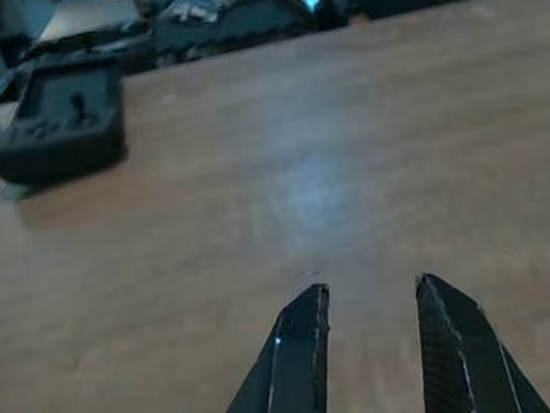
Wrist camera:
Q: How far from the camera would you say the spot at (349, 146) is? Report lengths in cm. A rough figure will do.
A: 46 cm
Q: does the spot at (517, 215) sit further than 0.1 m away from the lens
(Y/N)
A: Y
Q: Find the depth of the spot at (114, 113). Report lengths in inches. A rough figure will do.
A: 21 in
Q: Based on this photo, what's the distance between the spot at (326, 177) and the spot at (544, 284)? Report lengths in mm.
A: 177 mm
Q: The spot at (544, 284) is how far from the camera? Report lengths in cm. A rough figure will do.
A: 29 cm
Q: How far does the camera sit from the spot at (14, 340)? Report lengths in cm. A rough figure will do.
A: 36 cm
